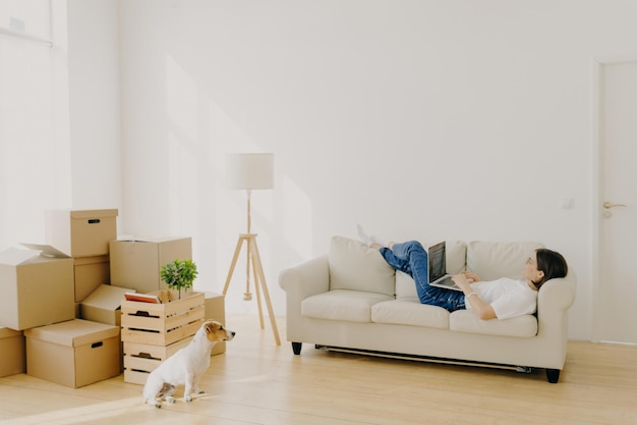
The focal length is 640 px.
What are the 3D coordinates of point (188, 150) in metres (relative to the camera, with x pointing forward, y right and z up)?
(6.05, -1.22, 0.58)

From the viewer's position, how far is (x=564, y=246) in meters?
4.84

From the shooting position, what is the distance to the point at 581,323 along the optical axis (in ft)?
15.9

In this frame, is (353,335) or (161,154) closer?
(353,335)

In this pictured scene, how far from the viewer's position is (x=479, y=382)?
156 inches

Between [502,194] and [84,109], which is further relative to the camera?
[84,109]

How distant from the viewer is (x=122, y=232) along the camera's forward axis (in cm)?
633

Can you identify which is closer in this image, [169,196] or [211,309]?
[211,309]

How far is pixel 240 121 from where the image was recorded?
5828 mm

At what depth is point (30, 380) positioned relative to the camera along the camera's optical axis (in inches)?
159

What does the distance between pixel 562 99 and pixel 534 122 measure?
0.26 m

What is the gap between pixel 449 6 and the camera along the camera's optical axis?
5.06 m

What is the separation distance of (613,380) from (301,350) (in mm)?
2072

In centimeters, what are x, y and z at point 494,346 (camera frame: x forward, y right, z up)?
(405, 111, -84)

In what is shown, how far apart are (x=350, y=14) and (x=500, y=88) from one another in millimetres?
1402

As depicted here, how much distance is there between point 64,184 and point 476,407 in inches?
162

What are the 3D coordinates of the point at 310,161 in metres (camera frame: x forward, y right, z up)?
(5.59, -0.07, 0.44)

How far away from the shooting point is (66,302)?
13.8ft

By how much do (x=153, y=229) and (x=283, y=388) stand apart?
2.87m

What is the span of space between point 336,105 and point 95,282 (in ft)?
7.97

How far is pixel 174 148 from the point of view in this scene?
6117 millimetres
